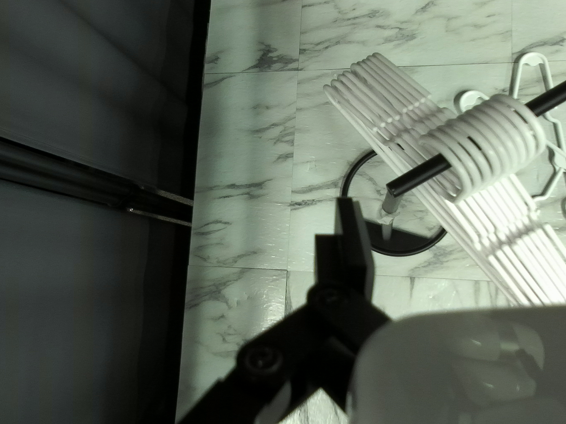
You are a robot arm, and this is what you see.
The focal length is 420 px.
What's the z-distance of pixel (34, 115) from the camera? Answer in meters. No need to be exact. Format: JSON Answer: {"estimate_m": 0.52}
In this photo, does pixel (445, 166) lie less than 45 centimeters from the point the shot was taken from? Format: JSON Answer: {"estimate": true}
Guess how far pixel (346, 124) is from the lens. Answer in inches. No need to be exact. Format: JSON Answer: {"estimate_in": 25}
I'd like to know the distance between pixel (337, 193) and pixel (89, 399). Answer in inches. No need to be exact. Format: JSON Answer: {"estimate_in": 18}
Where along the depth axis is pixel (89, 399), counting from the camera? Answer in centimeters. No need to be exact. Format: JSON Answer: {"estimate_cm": 61}
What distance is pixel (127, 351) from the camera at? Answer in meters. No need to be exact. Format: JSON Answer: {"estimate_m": 0.70}
